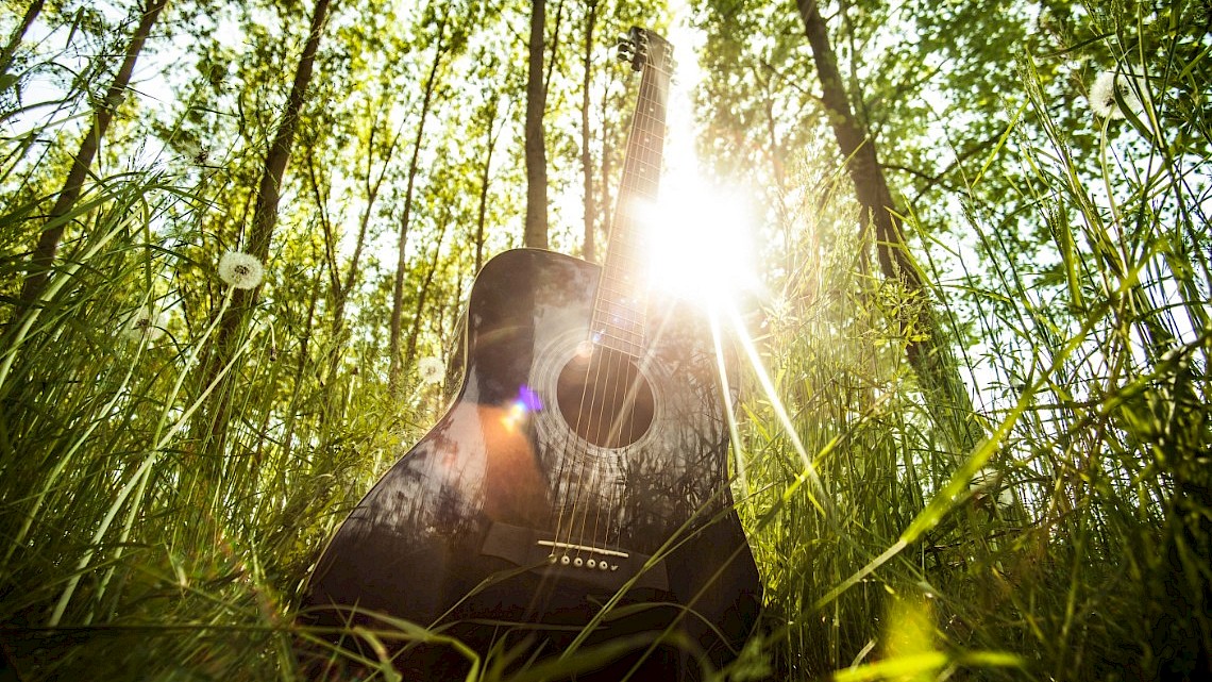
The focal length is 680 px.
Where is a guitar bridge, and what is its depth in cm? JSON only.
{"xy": [572, 558], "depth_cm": 57.6}
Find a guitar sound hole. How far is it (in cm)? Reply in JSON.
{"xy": [605, 398], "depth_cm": 68.7}
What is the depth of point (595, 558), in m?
0.583
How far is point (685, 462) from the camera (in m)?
0.652
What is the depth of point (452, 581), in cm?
55.4
